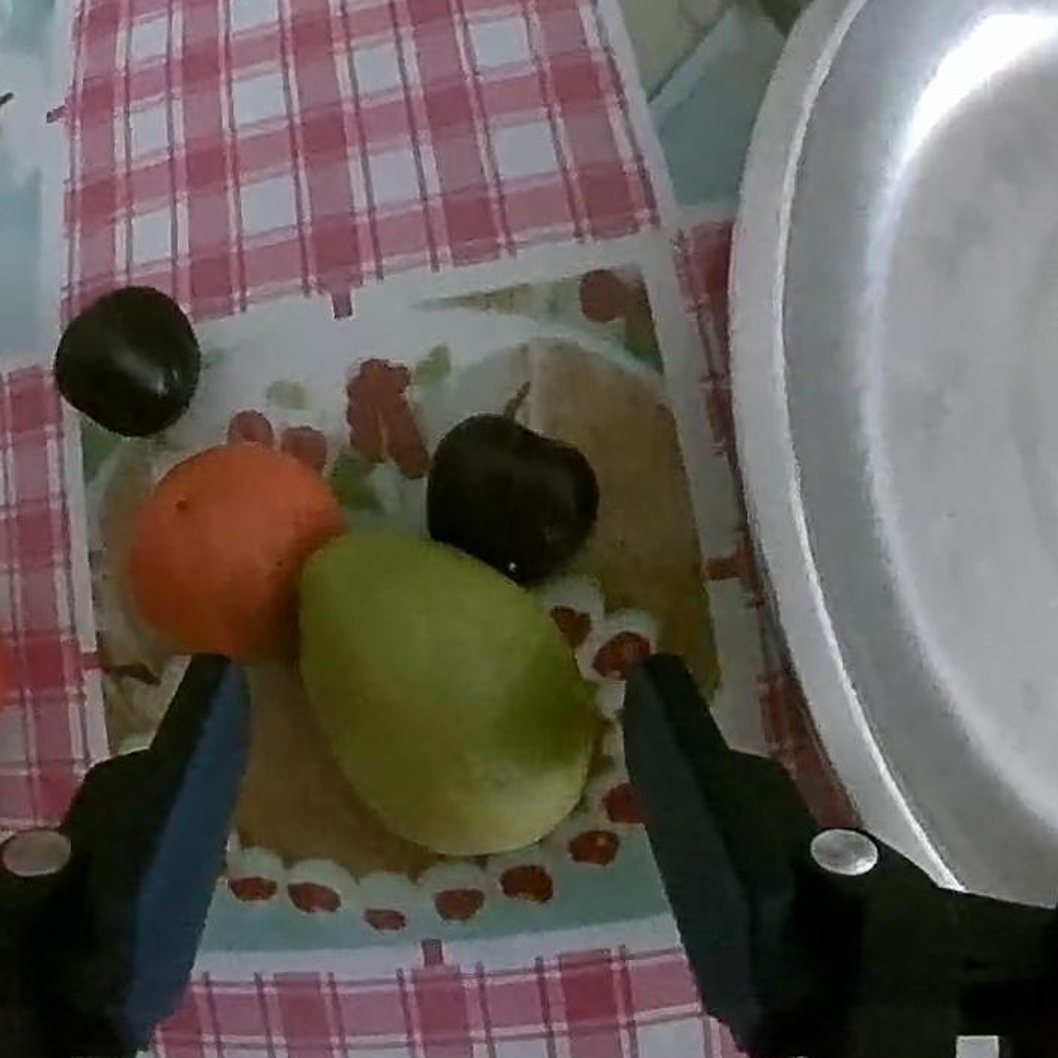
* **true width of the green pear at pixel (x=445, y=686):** 36 millimeters
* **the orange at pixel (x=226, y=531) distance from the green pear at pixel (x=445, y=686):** 42 millimeters
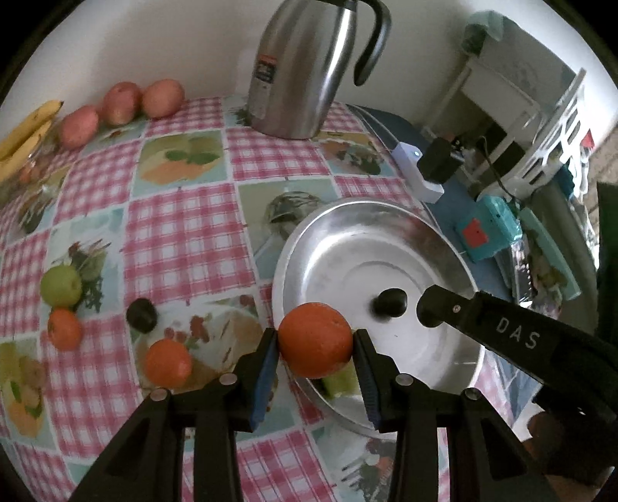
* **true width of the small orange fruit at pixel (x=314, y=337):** 36 millimeters
